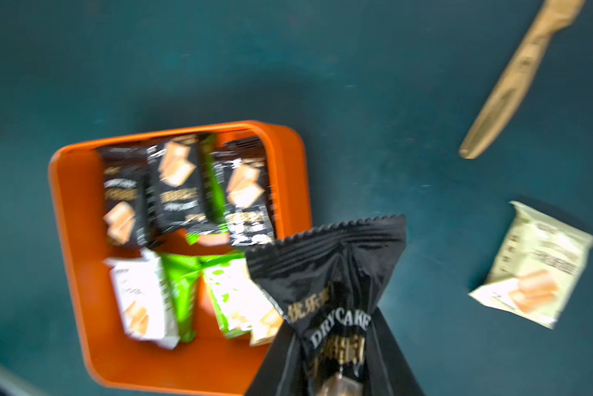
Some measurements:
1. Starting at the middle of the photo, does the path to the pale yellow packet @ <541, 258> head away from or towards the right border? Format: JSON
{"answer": "towards"}
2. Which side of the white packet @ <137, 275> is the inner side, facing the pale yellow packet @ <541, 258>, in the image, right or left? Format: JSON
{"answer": "right"}
